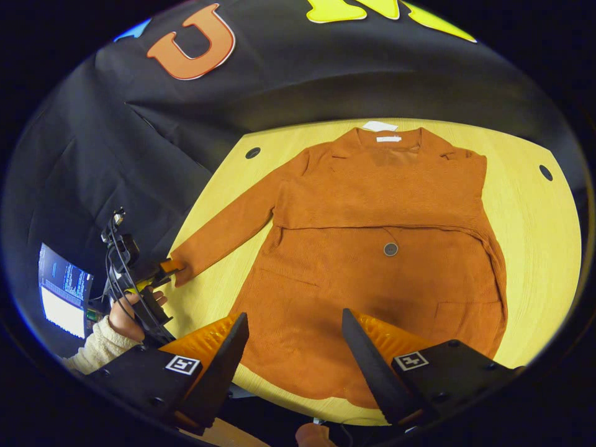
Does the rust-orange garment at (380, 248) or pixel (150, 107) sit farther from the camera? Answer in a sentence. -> Of the rust-orange garment at (380, 248) and pixel (150, 107), the more remote from the camera is pixel (150, 107).
